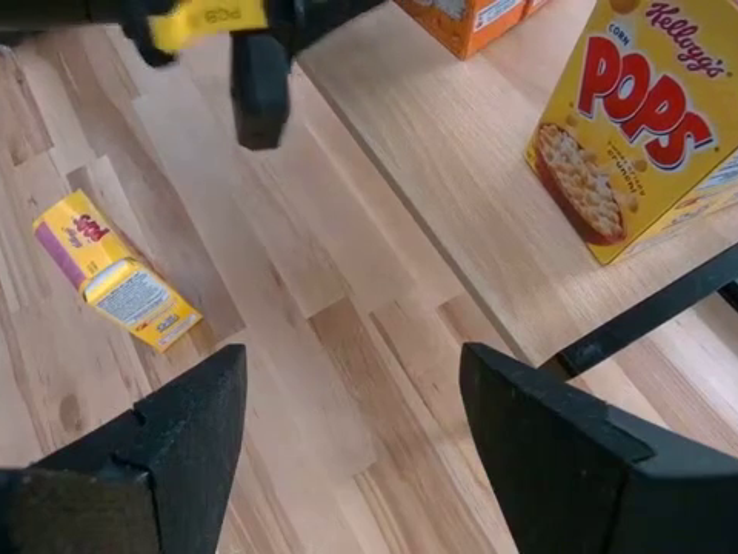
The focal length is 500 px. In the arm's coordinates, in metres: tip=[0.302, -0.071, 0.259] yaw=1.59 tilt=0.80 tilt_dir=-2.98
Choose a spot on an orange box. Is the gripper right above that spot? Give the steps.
Orange box: pixel (465, 36)
Going straight down, the gripper lands at: (379, 462)
Gap right in the image ~ 0.060 m
Gap up in the image ~ 0.208 m
Image right, in the arm's axes = (cos(yaw), sin(yaw)) = (cos(1.59), sin(1.59)) = (-0.019, 1.000)
Image up, in the arm's axes = (-sin(yaw), cos(yaw)) = (-1.000, -0.019)
Move = gap right * image right + gap up * image up = 0.060 * (-0.019, 1.000) + 0.208 * (-1.000, -0.019) = (-0.209, 0.056) m
New position = tip + move = (0.302, -0.071) + (-0.209, 0.056) = (0.093, -0.015) m
Distance to move = sqrt((-0.209)**2 + 0.056**2) = 0.216 m
Lined up (within 0.02 m)? 0.216 >= 0.02, so no
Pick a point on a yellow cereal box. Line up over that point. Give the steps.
Yellow cereal box: pixel (663, 137)
Going straight down, the gripper lands at: (379, 462)
Gap right in the image ~ 0.108 m
Gap up in the image ~ 0.090 m
Image right, in the arm's axes = (cos(yaw), sin(yaw)) = (cos(1.59), sin(1.59)) = (-0.019, 1.000)
Image up, in the arm's axes = (-sin(yaw), cos(yaw)) = (-1.000, -0.019)
Move = gap right * image right + gap up * image up = 0.108 * (-0.019, 1.000) + 0.090 * (-1.000, -0.019) = (-0.092, 0.106) m
New position = tip + move = (0.302, -0.071) + (-0.092, 0.106) = (0.210, 0.035) m
Distance to move = sqrt((-0.092)**2 + 0.106**2) = 0.140 m
Lined up to begin with (within 0.02 m)? 0.140 >= 0.02, so no
